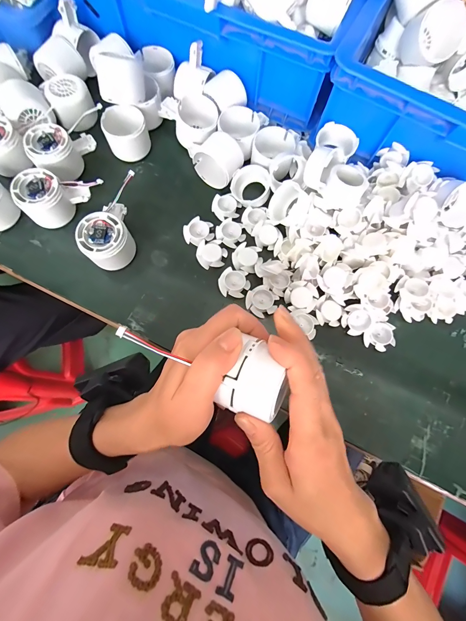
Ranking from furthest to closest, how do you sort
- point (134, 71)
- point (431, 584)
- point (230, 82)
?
1. point (431, 584)
2. point (230, 82)
3. point (134, 71)

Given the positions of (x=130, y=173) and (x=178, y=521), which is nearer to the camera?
(x=178, y=521)

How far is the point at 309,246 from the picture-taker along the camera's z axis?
381 mm

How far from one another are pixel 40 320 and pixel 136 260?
0.34 meters

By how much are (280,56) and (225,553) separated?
534 millimetres

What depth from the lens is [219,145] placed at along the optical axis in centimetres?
39.4

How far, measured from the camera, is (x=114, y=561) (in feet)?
0.57

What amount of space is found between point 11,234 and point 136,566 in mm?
414

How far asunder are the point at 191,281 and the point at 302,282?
0.14 metres

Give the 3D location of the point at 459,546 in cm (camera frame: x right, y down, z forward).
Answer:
(60.2, 62.7, 77.1)

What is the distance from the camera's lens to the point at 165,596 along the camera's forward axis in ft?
0.58

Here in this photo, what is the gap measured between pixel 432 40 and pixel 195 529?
60.6 centimetres

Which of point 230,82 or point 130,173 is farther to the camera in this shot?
point 230,82

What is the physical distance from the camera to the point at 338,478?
0.623 ft

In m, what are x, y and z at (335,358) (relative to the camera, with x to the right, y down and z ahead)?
(0.128, 0.061, 0.364)

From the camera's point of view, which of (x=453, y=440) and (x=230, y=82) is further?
(x=230, y=82)

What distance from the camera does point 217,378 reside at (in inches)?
7.18

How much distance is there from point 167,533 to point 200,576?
3.4 cm

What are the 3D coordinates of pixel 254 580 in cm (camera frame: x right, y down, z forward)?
(1.5, 19.1, 20.4)

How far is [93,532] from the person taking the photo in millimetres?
190

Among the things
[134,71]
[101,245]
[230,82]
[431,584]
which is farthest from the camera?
[431,584]

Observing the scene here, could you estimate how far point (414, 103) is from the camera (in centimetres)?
32.9

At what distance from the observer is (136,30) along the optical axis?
429 mm
